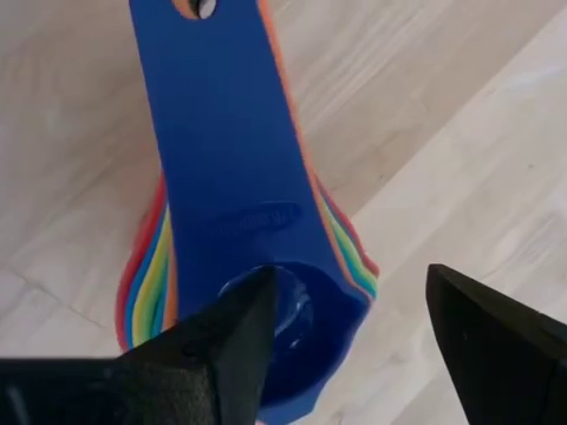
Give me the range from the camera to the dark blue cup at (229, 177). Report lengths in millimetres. 93 millimetres
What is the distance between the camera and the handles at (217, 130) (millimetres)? 91 millimetres
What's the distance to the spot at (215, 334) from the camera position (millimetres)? 67 millimetres
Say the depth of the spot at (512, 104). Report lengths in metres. 0.208 metres
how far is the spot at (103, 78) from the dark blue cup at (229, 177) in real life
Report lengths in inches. 3.3 inches
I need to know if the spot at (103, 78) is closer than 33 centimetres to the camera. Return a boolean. true
